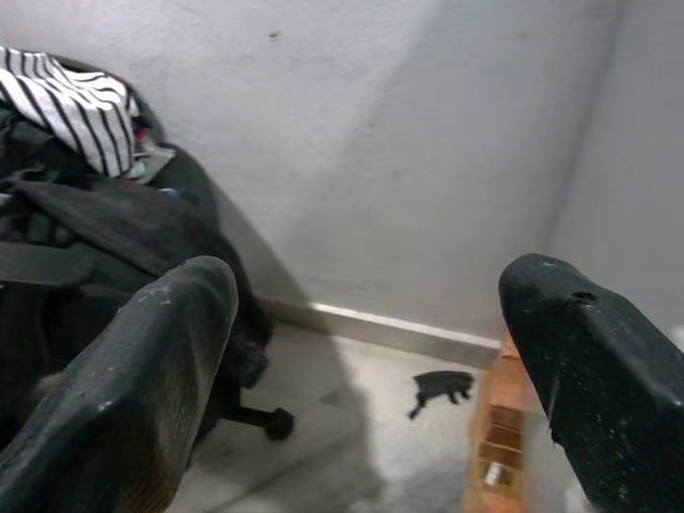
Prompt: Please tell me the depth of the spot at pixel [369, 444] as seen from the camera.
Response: 817 mm

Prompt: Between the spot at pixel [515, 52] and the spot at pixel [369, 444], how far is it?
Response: 686 mm

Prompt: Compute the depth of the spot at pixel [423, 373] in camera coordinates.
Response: 902 mm

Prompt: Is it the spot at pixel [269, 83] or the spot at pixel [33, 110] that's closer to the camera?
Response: The spot at pixel [33, 110]

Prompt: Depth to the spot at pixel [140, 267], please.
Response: 442 mm

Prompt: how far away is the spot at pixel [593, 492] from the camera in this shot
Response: 69 mm

